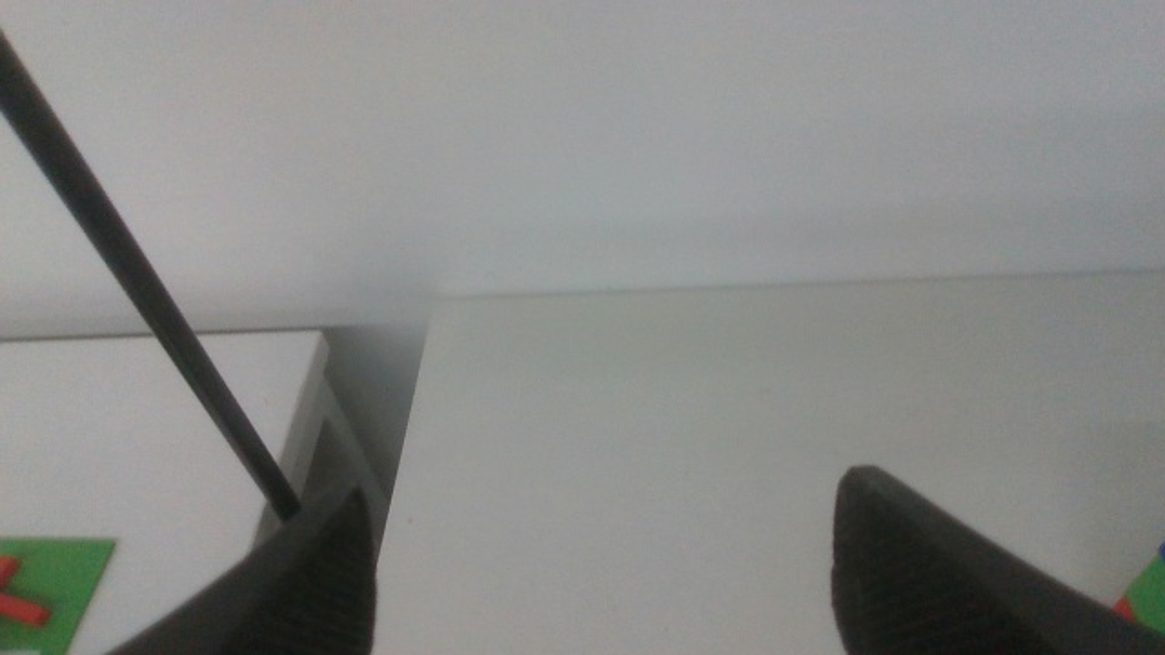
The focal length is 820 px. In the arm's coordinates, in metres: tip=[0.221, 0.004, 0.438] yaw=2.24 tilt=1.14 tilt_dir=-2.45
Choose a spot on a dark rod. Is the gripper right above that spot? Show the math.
Dark rod: pixel (26, 108)
Spot straight below the gripper: below the image
Gap right in the image ≈ -0.249 m
Gap up in the image ≈ 0.263 m
Image right, in the arm's axes = (cos(yaw), sin(yaw)) = (cos(2.24), sin(2.24)) = (-0.620, 0.784)
Image up, in the arm's axes = (-sin(yaw), cos(yaw)) = (-0.784, -0.620)
Move = gap right × image right + gap up × image up = -0.249 × (-0.620, 0.784) + 0.263 × (-0.784, -0.620) = (-0.052, -0.358) m
Target = tip + move = (0.221, 0.004) + (-0.052, -0.358) = (0.169, -0.354) m
Distance to move = √((-0.052)² + (-0.358)²) = 0.362 m
Lined up (within 0.02 m)? 0.362 ≥ 0.02, so no
